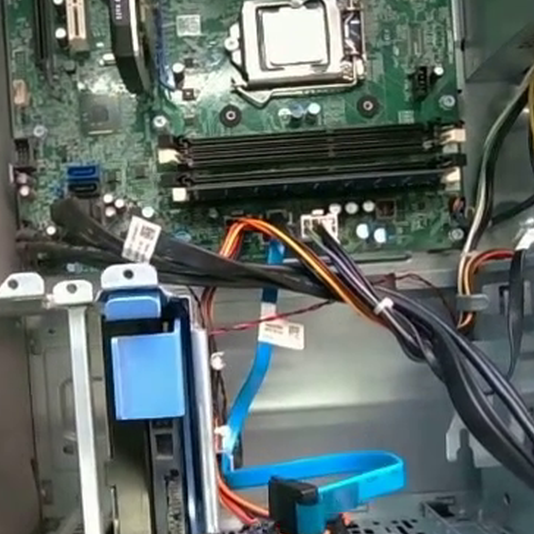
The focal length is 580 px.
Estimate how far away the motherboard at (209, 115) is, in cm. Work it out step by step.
Physical size ≈ 24.3 cm
Edges: (12, 115), (458, 115)
Size in pixels = 458 - 12 = 446 px
Depth = focal length · physical size / size in pixels = 580 · 24.3 / 446 = 31.6 cm
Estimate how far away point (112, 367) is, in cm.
18.4
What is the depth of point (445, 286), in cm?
32.2
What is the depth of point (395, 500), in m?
0.338
